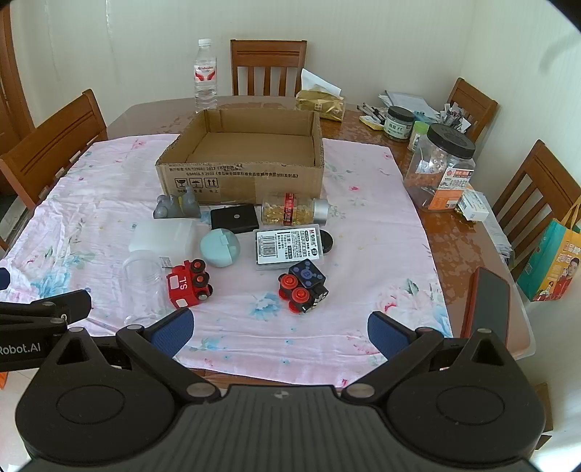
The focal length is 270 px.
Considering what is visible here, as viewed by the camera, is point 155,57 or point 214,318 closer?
point 214,318

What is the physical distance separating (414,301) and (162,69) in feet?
5.26

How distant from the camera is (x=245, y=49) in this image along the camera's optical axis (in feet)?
3.54

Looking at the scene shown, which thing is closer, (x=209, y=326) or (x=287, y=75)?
(x=209, y=326)

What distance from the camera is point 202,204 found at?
420mm

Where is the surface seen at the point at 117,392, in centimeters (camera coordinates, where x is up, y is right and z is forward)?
(-3.3, -3.8, 4.8)

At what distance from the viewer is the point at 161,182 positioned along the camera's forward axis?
384 mm

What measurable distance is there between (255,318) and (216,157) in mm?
331

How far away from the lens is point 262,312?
307 millimetres

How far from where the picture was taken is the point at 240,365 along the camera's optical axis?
26.2 cm

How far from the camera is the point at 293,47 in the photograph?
42.54 inches

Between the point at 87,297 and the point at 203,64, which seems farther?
the point at 203,64

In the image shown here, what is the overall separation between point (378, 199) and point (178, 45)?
1383 millimetres

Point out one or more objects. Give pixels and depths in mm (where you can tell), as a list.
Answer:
- pill bottle (294,211): 366 mm
- red case (490,305): 304 mm
- labelled box (289,247): 345 mm
- empty cardboard box (247,156)
- black case (234,218): 392 mm
- black toy car (303,291): 294 mm

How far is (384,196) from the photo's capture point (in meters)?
0.46

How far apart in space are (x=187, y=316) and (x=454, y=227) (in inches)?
18.65

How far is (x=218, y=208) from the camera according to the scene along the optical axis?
0.41 meters

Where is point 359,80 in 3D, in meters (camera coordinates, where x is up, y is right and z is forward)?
(0.939, 0.434, 1.249)
